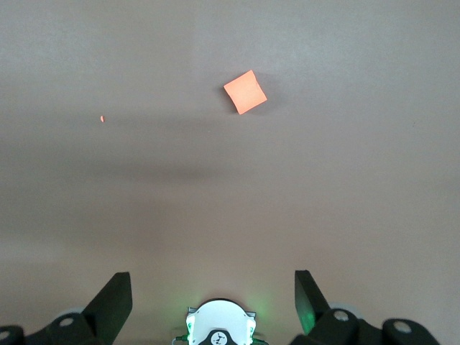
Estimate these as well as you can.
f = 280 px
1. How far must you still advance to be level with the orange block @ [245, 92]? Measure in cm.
Still 41.2 cm.
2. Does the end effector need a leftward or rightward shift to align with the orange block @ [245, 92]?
Confirmed: right.
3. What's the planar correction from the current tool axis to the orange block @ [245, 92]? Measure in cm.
Move the gripper 4.2 cm right and 17.5 cm up.
